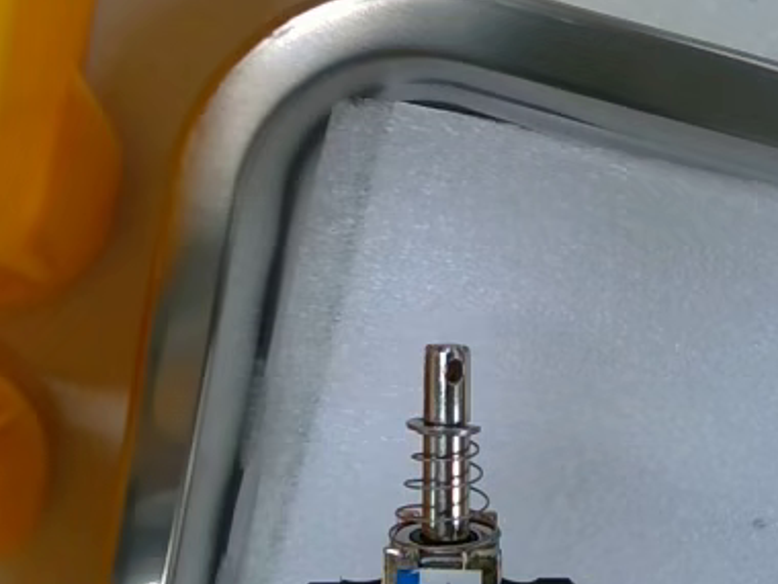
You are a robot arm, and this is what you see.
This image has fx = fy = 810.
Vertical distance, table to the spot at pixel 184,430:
2.7 cm.
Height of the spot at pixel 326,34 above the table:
3.0 cm.
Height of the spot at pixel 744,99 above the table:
3.1 cm.
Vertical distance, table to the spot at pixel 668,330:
0.0 cm.
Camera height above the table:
15.1 cm.
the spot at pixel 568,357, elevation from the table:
0.0 cm.
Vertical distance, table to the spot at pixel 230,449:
1.7 cm.
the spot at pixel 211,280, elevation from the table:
2.8 cm.
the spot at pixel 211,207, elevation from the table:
2.9 cm.
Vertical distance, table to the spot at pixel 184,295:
2.8 cm.
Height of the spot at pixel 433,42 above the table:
3.0 cm.
